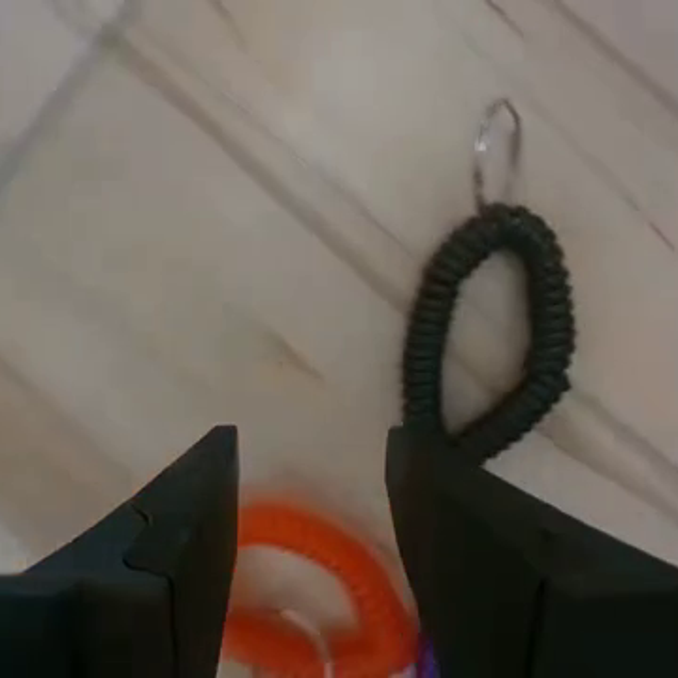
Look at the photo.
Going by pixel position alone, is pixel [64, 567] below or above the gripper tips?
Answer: Pixel [64, 567] appears below the gripper tips in the image.
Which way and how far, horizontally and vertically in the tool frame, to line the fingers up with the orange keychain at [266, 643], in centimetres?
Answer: The alignment correction needed for the orange keychain at [266, 643] in gripper coordinates is 0.8 centimetres to the left and 6.7 centimetres down.
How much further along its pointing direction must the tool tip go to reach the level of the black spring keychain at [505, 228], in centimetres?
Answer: That'd be 3.9 centimetres.
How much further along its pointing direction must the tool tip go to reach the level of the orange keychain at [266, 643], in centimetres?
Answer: That'd be 2.0 centimetres.
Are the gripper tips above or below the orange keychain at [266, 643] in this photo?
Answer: The gripper tips appear above the orange keychain at [266, 643] in the photo.
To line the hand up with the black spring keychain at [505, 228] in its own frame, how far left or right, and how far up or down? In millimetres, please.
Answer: Move 44 millimetres to the right and 32 millimetres up.
